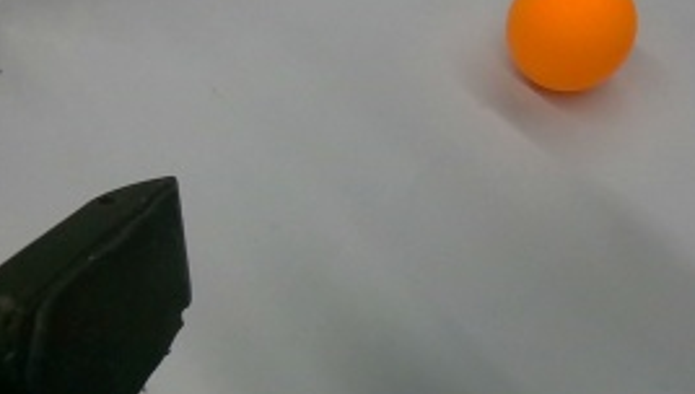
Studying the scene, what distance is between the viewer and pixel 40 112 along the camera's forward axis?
0.201 m

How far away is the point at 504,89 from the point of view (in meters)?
0.186

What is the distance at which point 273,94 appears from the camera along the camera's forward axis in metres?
0.195

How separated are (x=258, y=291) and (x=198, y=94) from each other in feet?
0.248

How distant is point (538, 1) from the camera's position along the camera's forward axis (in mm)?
160

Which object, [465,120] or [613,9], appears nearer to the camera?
[613,9]

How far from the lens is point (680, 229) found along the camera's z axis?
6.18 inches

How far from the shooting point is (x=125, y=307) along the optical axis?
6.8 centimetres

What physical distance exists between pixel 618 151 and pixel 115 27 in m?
0.185

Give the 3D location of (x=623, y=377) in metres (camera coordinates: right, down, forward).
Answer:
(0.071, 0.047, 0.141)

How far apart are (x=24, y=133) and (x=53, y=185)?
2.5 centimetres

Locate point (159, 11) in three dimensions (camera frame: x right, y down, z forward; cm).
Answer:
(-7.1, -7.1, 21.9)

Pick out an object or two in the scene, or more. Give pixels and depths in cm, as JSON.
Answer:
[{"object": "ball", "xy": [571, 27], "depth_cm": 15.4}]

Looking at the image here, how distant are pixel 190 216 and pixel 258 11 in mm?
86

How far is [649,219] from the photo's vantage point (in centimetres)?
16.0

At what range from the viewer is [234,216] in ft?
0.574

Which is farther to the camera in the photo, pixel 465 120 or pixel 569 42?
pixel 465 120
